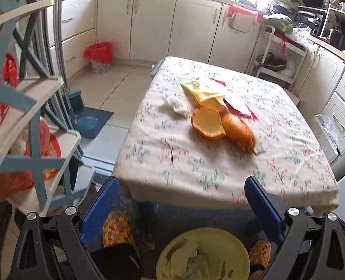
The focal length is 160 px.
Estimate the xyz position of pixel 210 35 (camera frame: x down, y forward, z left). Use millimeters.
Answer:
(-875, 1102, -310)

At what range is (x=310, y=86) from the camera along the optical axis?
79.7 centimetres

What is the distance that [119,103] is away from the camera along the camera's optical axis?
1014 millimetres

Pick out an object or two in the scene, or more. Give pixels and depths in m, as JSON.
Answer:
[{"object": "floral tablecloth", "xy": [207, 166], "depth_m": 0.242}, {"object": "yellow wrapper", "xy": [201, 90], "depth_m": 0.366}, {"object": "red wrapper", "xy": [238, 106], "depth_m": 0.311}, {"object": "yellow bin", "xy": [202, 265], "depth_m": 0.395}, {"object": "red-lined bin", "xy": [99, 55], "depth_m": 1.128}, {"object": "crumpled white tissue", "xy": [175, 104], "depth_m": 0.321}]

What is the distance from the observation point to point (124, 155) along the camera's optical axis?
23.6cm

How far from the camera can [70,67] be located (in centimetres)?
102.2

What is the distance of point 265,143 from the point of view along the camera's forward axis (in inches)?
11.78

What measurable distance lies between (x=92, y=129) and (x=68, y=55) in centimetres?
76.4

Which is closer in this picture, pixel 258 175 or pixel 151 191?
pixel 151 191

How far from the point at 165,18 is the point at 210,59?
54.5 centimetres

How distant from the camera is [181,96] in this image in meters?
0.373

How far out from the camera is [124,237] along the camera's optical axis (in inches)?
17.05

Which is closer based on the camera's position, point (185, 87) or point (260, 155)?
point (260, 155)

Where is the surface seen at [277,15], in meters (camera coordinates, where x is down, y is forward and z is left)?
(-0.904, 0.696, -0.761)

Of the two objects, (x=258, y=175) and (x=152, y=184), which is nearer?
(x=152, y=184)

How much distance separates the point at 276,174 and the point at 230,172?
0.100m

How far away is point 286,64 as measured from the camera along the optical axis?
0.935 m

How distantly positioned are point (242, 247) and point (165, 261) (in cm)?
18.5
